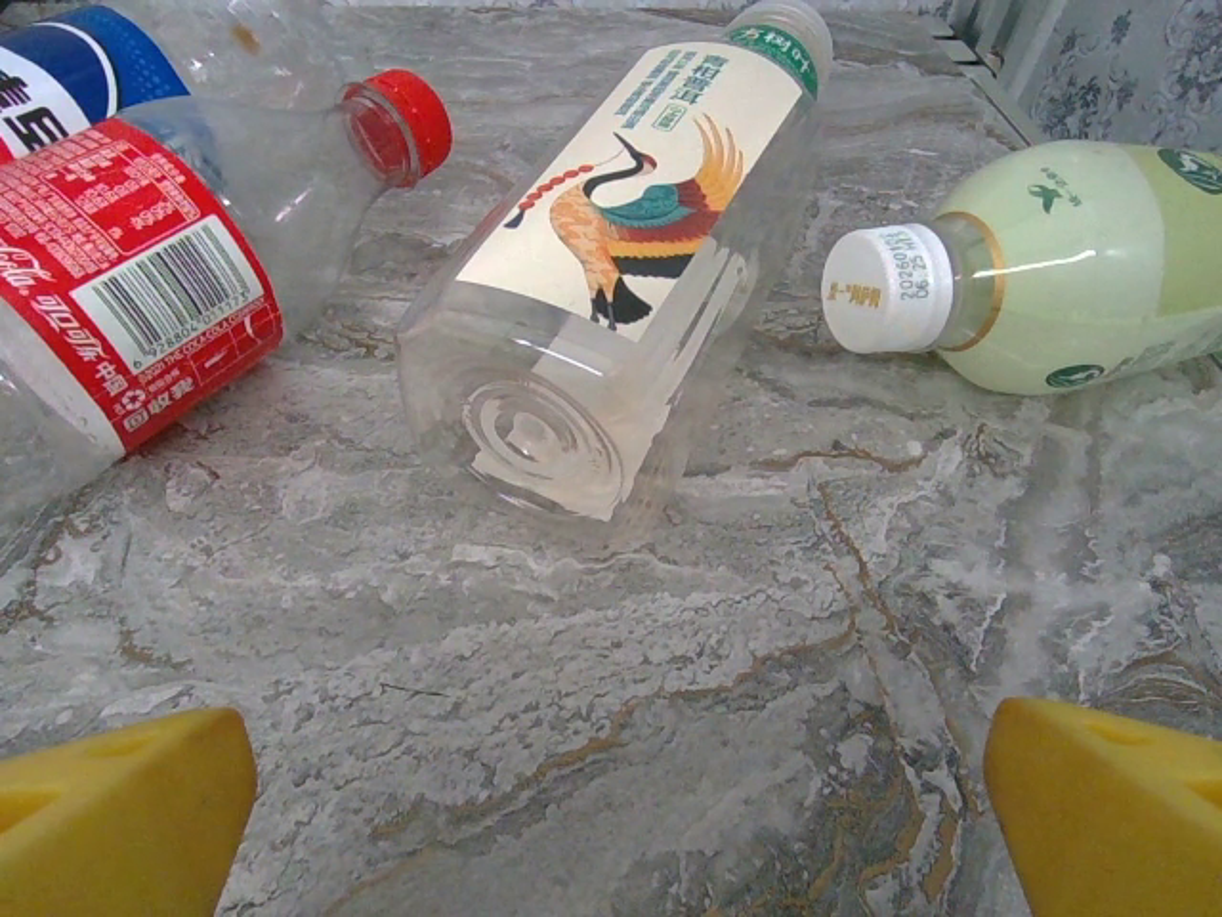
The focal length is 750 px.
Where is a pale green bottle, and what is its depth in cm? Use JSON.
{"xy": [1070, 268], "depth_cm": 17.0}
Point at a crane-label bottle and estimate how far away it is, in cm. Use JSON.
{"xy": [611, 287], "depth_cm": 13.8}
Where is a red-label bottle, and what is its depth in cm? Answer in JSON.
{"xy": [132, 287], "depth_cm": 15.1}
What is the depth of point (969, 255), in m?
0.174
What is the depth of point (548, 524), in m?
0.178
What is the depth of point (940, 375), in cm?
21.7
